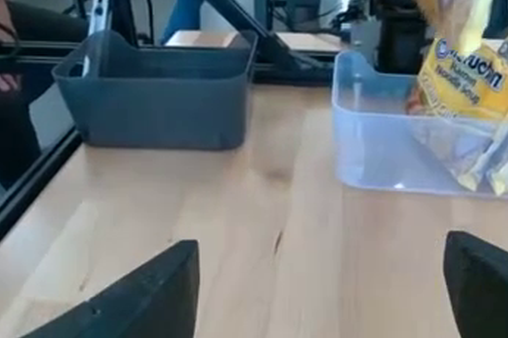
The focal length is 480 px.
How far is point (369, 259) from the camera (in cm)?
36.7
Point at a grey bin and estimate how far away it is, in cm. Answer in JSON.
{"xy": [160, 97], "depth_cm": 46.0}
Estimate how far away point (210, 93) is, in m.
0.453
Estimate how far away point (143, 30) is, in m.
0.625
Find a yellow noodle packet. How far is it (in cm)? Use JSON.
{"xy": [473, 90], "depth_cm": 39.0}
